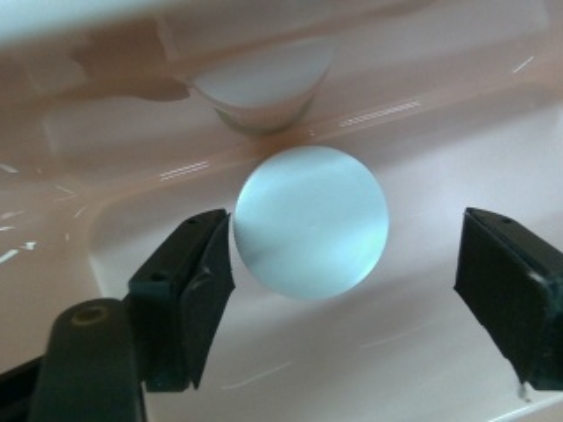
> How far is the box floor seen at (463, 176) from where the picture was taken? Use a full sentence.
Measured from the camera, the box floor seen at (463, 176) is 15.2 cm away.
> Report the depth difference of the spot at (127, 276) with respect to the pale round disc seen at (312, 218). Use a full sentence.
From the camera, the spot at (127, 276) is more distant than the pale round disc seen at (312, 218) by 6.7 cm.
> How far is the spot at (285, 64) from me, looking through this camera? Use a full sentence.
The distance between the lens and the spot at (285, 64) is 14.2 cm.
> how far away is the spot at (391, 231) from the camera in this shot
Use a full sentence.
The range from the camera to the spot at (391, 231) is 15.4 cm.
> How far does the camera sit from the spot at (493, 377)? Use a full sentence.
The camera sees the spot at (493, 377) at a depth of 16.4 cm.
